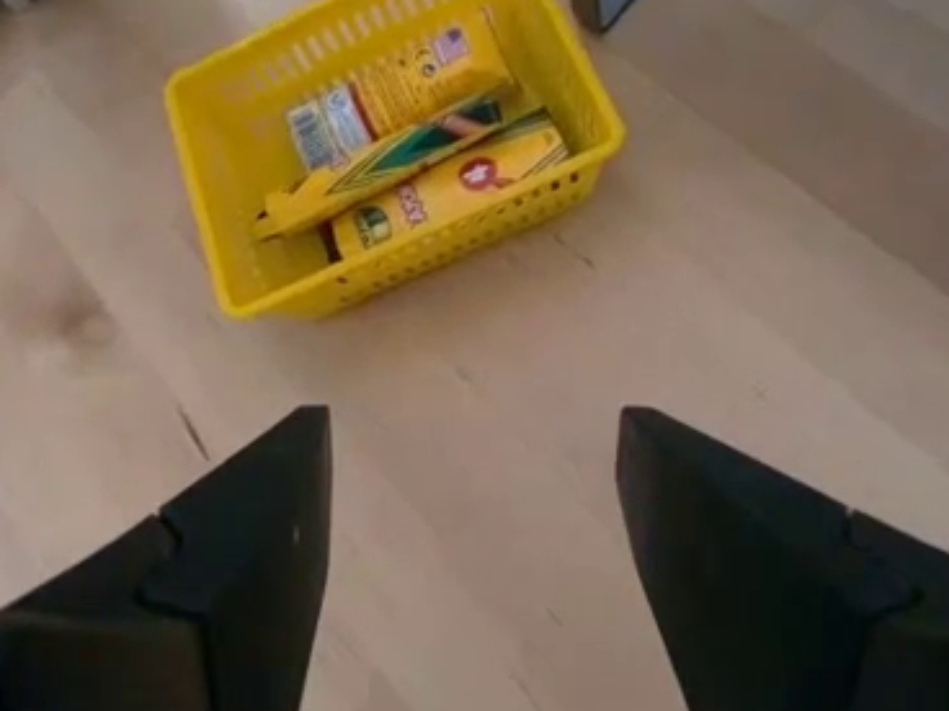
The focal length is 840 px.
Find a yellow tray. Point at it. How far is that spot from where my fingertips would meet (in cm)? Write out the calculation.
Where the fingertips would meet: pixel (486, 444), depth ≈ 10.9 cm
Yellow tray: pixel (230, 96), depth ≈ 35.1 cm
Forward = object depth - fingertip depth = 35.1 - 10.9 = 24.2 cm
Right of the fingertips ≈ -8.4 cm
Down from the fingertips ≈ -10.4 cm
Distance = sqrt(forward^2 + right^2 + down^2) = sqrt(24.2^2 + (-8.4)^2 + (-10.4)^2) = 27.6 cm
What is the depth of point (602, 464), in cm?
30.2
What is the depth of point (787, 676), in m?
0.07
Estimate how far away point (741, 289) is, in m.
0.31
